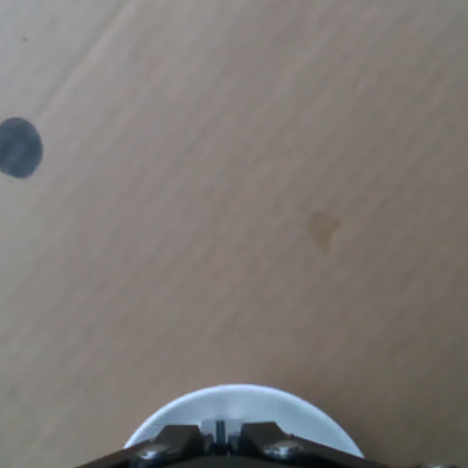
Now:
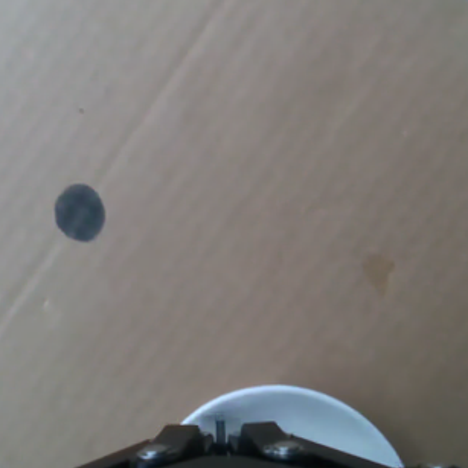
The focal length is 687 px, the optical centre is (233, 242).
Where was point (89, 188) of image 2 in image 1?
[27, 122]
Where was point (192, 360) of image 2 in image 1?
[125, 309]
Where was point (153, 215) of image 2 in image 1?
[93, 156]
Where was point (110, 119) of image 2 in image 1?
[54, 51]
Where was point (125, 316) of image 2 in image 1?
[58, 259]
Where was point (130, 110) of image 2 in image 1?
[76, 43]
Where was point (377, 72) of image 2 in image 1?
[335, 22]
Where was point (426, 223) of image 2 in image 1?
[374, 183]
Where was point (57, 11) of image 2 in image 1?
out of view
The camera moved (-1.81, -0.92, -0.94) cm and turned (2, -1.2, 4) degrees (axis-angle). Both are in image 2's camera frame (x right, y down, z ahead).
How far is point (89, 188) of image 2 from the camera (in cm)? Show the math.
Same point in image 1: (27, 122)
Lens distortion: small
With the camera's turn undone = (27, 122) rotated by (-2, 1.2, -4) degrees = (37, 161)
Shift in x = 37 - 89 = -52 px
Pixels from centre = 37 - 233 = -196 px
Depth = (focal length * move right - pixels from centre * move ahead) / shift = (687 * (-1.81) - (-196) * (-0.94)) / (-52) = (-1243.47 - 184.24) / (-52) = -1427.71 / (-52) = 27.5 cm
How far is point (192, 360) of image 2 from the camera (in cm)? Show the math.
Same point in image 1: (125, 309)
Lens distortion: small
With the camera's turn undone = (125, 309) rotated by (-2, 1.2, -4) degrees = (145, 340)
Shift in x = 145 - 192 = -47 px
Pixels from centre = 145 - 233 = -88 px
Depth = (focal length * move right - pixels from centre * move ahead) / shift = (687 * (-1.81) - (-88) * (-0.94)) / (-47) = (-1243.47 - 82.72) / (-47) = -1326.19 / (-47) = 28.2 cm
